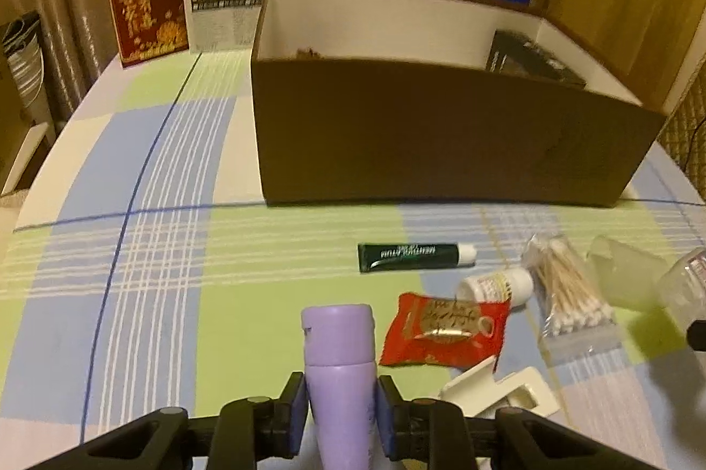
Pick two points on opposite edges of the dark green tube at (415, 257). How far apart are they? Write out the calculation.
Real size ≈ 8.1 cm
Opposite edges: (358, 258), (476, 257)
Size in the image = √((476 - 358)² + (258 - 257)²) = 118 px
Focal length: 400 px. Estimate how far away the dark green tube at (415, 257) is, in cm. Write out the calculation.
Depth = focal length · real size / size in the image = 400 · 8.1 / 118 = 27.5 cm
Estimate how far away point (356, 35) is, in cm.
38.7
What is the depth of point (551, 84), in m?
0.215
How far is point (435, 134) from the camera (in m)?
0.249
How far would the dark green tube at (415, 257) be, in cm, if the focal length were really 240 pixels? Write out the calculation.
Depth = focal length · real size / size in the image = 240 · 8.1 / 118 = 16.5 cm
